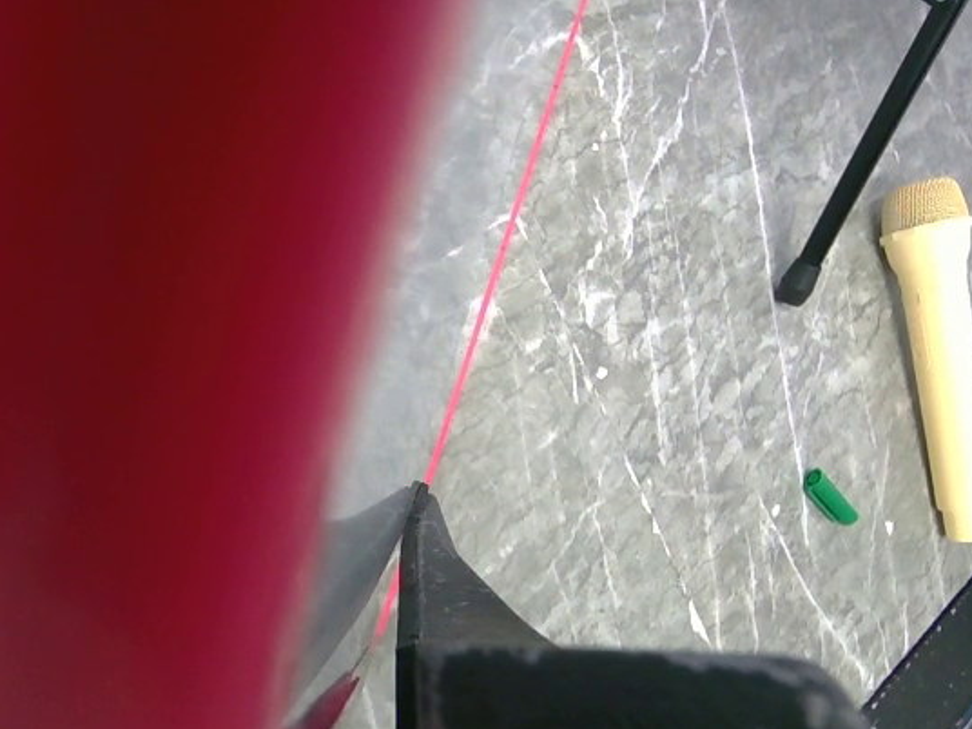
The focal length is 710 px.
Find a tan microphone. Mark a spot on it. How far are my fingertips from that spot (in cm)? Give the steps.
Where the fingertips would meet: pixel (373, 508), depth ≈ 14.9 cm
Tan microphone: pixel (925, 242), depth ≈ 43.9 cm
Ahead = object depth - fingertip depth = 43.9 - 14.9 = 29.0 cm
Right of the fingertips ≈ 33.4 cm
Down from the fingertips ≈ -13.1 cm
Distance = sqrt(ahead^2 + right^2 + down^2) = sqrt(29.0^2 + 33.4^2 + (-13.1)^2) = 46.1 cm
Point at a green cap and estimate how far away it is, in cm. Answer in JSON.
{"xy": [826, 495], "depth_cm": 41.4}
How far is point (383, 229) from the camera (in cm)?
31.4
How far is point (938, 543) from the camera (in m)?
0.47
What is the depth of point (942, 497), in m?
0.46
